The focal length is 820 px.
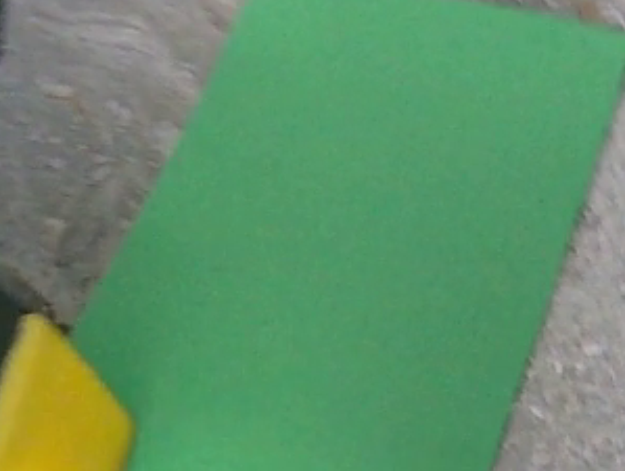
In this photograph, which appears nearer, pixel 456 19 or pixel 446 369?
pixel 446 369

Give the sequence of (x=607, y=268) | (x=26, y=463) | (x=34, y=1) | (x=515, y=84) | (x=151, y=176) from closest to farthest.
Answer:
(x=26, y=463) → (x=607, y=268) → (x=515, y=84) → (x=151, y=176) → (x=34, y=1)

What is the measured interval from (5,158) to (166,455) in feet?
0.339

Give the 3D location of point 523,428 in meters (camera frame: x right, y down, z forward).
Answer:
(0.045, 0.041, 0.170)

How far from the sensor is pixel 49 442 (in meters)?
0.161

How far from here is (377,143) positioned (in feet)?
0.668

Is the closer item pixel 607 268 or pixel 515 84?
pixel 607 268

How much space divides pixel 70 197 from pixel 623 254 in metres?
0.146

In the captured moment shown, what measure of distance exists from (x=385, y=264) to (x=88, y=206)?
8.6cm

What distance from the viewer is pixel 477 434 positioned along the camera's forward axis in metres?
0.173

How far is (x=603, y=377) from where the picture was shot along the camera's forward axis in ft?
0.551

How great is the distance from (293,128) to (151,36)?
0.184ft

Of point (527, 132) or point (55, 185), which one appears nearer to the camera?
point (527, 132)

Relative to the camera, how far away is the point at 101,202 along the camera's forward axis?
22.5 centimetres

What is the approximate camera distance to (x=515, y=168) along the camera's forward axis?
190mm

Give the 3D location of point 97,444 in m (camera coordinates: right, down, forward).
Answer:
(-0.046, 0.045, 0.175)

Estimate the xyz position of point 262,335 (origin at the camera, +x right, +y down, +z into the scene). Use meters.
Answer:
(-0.012, 0.024, 0.197)

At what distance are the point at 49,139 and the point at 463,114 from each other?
0.119 metres

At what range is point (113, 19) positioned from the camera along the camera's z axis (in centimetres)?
24.5

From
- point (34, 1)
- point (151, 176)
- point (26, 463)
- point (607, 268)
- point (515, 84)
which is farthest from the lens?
point (34, 1)

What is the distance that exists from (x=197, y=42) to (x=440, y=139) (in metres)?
0.077

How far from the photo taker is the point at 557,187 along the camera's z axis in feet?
0.607

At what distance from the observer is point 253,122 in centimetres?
21.7
